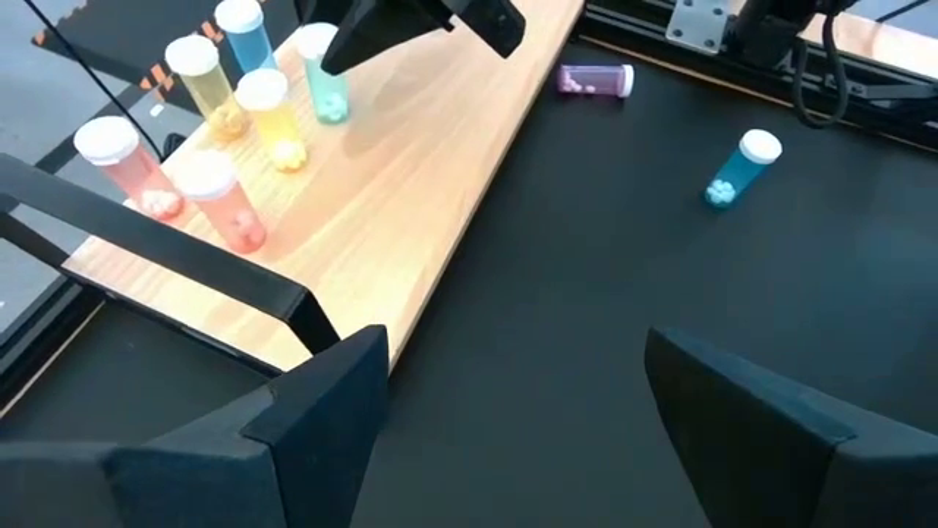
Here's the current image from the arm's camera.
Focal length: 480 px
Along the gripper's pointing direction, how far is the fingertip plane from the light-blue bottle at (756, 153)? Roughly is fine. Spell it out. Twenty-four centimetres.
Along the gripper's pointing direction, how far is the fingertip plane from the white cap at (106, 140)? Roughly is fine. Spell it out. Fifteen centimetres.
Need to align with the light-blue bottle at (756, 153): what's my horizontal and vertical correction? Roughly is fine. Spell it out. Right nineteen centimetres, up two centimetres.
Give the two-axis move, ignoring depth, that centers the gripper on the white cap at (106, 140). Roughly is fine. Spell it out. Left nineteen centimetres, up four centimetres.
